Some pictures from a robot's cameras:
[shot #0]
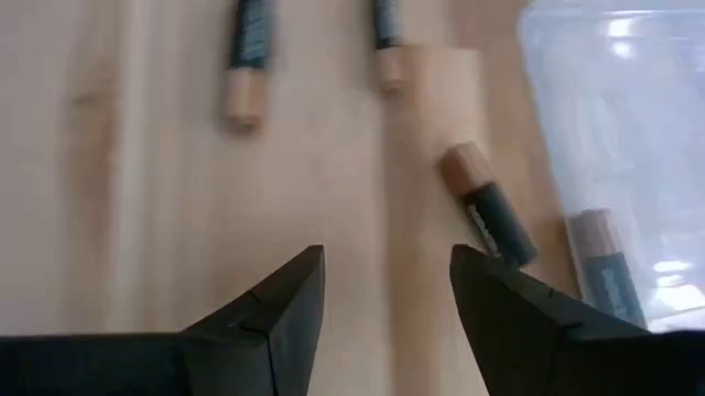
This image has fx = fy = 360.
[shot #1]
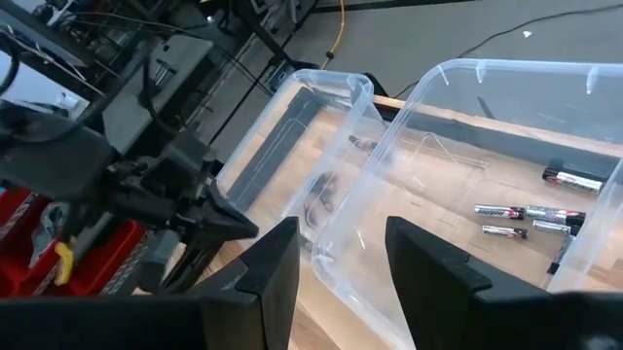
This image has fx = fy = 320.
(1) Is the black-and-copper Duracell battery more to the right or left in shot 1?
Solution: Right
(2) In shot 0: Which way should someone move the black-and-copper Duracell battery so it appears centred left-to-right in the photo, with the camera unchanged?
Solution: Left
